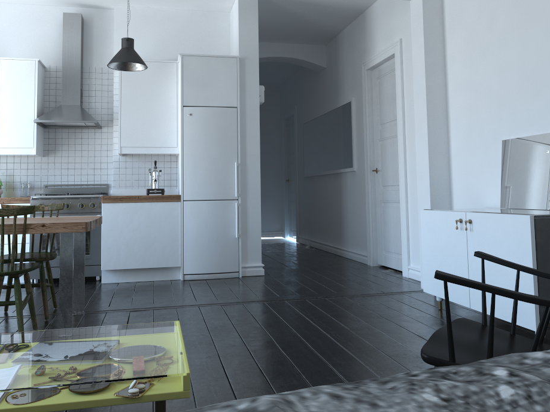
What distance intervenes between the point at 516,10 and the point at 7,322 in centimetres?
424

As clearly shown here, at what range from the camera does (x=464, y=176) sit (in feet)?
14.5

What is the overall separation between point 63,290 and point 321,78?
18.5 ft

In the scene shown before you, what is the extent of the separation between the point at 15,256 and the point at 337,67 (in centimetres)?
493

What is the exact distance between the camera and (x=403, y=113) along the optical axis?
17.7ft

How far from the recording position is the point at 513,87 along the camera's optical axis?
12.3ft

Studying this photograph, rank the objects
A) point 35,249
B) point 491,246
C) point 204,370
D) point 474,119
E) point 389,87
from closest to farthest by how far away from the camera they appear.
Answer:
point 204,370 < point 491,246 < point 474,119 < point 35,249 < point 389,87

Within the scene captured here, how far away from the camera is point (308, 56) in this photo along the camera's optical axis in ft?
25.3

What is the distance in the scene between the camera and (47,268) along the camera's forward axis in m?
4.14

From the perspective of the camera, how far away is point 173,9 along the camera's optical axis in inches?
241

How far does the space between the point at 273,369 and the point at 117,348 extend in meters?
4.19

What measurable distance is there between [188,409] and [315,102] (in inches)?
262

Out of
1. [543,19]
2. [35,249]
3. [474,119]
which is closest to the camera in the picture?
[543,19]

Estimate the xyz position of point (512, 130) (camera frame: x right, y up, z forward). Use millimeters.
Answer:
(1722, 546, 3782)

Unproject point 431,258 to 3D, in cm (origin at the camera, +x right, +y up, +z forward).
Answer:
(114, -38, 390)

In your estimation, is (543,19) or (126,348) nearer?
(543,19)

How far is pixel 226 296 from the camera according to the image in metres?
4.63

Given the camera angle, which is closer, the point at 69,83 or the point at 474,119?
the point at 474,119

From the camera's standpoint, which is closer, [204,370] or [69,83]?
[204,370]

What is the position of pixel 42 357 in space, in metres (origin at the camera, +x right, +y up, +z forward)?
(-2.66, -1.72, 6.23)

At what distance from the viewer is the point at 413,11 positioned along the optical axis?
4695 millimetres

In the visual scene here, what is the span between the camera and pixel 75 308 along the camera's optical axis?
397 cm

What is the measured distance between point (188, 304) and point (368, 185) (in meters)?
2.89
